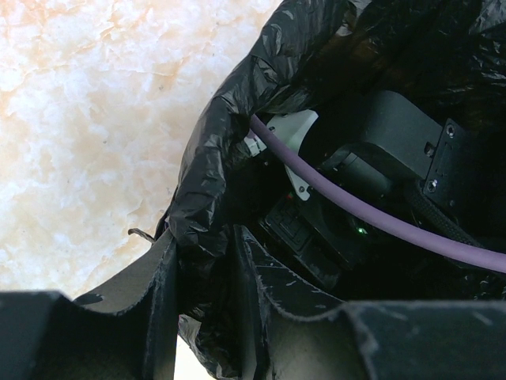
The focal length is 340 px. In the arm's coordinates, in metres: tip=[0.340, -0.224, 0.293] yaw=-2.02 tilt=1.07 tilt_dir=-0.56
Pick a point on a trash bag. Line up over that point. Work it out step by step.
Trash bag: at (438, 51)
Spot straight below the gripper: (208, 234)
Gap right in the image: about 0.166 m
Gap up in the image: about 0.129 m
Image right, in the arm's axes = (cos(yaw), sin(yaw)) = (cos(-2.02), sin(-2.02)) = (-0.434, -0.901)
Image up, in the arm's axes = (-sin(yaw), cos(yaw)) = (0.901, -0.434)
Move = gap right * image right + gap up * image up = 0.166 * (-0.434, -0.901) + 0.129 * (0.901, -0.434) = (0.044, -0.206) m
Goal = tip + move = (0.340, -0.224) + (0.044, -0.206) = (0.384, -0.430) m
Distance to move = sqrt(0.044^2 + (-0.206)^2) = 0.211 m
Already lined up (within 0.02 m)? 0.211 >= 0.02, so no
